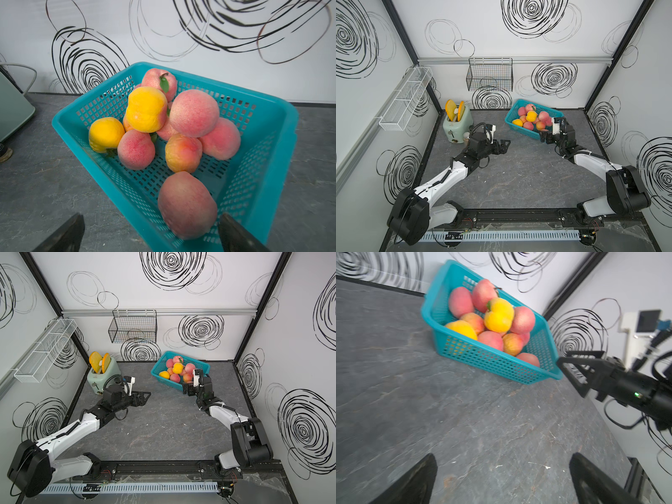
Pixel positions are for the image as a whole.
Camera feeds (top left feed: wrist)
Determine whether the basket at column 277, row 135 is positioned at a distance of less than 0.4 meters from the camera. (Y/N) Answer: Y
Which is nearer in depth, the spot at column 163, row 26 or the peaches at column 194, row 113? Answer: The peaches at column 194, row 113 is closer.
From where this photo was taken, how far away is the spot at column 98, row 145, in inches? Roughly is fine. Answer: The camera is 10 inches from the spot at column 98, row 145.
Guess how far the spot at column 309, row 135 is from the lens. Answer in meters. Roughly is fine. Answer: It's 0.33 meters away.
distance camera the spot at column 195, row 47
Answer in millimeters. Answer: The spot at column 195, row 47 sits about 391 millimeters away.
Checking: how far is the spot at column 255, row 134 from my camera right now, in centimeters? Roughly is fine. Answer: Maybe 28 centimeters.
